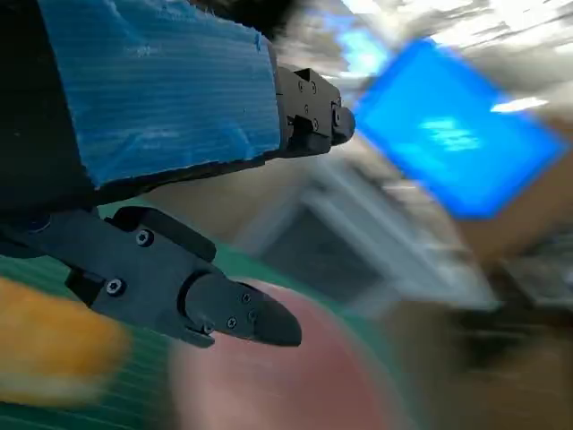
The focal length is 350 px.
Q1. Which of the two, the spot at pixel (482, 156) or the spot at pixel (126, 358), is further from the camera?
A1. The spot at pixel (482, 156).

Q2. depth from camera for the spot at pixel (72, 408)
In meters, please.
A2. 0.217 meters.

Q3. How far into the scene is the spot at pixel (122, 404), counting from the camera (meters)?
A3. 0.240 meters.

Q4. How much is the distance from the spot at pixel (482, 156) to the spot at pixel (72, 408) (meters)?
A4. 1.210 meters.

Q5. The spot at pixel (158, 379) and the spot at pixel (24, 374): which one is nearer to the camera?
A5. The spot at pixel (24, 374).

